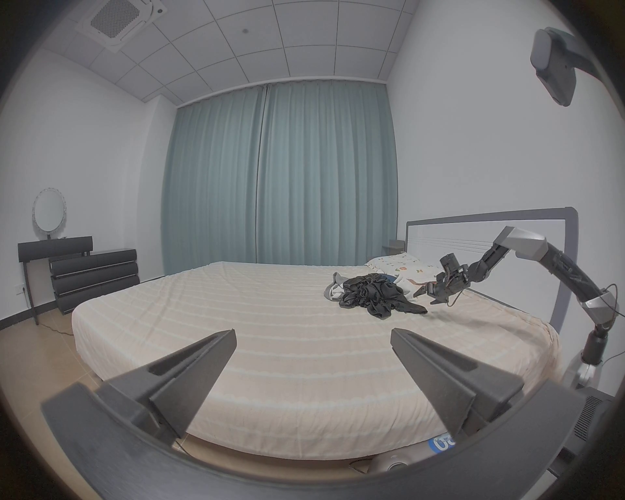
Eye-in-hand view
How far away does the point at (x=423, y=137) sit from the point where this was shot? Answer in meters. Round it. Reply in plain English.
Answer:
Roughly 1.2 m from the viewpoint.
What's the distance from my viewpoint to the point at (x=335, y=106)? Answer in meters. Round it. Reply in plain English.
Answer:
About 1.8 m.
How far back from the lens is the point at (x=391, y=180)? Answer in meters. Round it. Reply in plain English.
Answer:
Roughly 1.9 m.
